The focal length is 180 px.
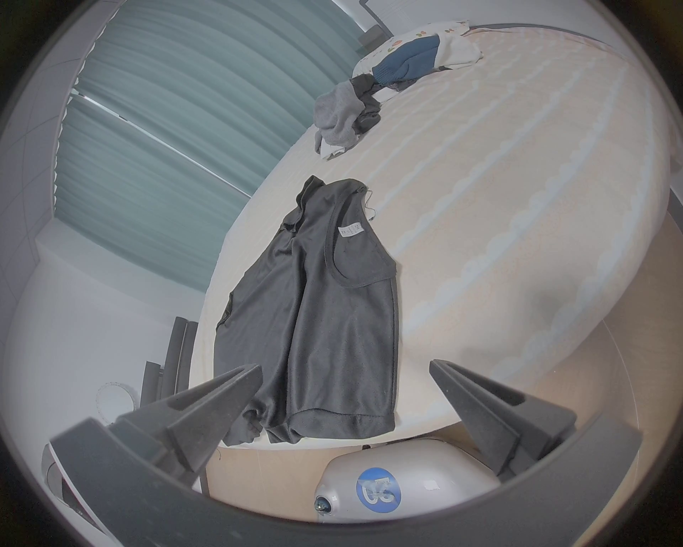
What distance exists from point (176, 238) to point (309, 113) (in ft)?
5.989

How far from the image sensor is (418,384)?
12.9 centimetres

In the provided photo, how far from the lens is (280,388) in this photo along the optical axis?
0.663ft

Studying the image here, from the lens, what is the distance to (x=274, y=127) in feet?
3.867

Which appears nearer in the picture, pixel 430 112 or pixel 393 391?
pixel 393 391

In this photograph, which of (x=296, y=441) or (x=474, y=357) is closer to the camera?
(x=474, y=357)

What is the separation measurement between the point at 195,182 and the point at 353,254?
1852mm

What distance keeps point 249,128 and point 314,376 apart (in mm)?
1717

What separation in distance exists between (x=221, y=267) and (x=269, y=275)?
2.625 feet

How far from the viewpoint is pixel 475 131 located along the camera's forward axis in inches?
6.71

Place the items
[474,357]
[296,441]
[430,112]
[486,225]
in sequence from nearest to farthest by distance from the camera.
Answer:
[474,357] → [486,225] → [296,441] → [430,112]

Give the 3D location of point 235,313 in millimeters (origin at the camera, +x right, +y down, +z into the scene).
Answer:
(-271, 103, 428)

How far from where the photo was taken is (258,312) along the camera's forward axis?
1.139 feet

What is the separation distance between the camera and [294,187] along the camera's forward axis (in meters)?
0.546

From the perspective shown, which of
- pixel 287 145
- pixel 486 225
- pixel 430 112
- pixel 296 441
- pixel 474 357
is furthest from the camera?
pixel 287 145

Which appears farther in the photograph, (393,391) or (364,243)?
(364,243)

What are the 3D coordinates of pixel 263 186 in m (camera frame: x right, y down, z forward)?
(-0.500, -0.568, 1.073)

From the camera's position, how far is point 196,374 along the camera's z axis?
0.588 metres

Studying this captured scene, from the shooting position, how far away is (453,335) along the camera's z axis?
12.6cm

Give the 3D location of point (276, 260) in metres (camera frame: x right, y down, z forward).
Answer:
(-0.138, -0.029, 0.386)

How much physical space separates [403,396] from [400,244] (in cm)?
14.9

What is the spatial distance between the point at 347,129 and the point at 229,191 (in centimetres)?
157.3

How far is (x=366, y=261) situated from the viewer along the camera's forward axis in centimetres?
21.6
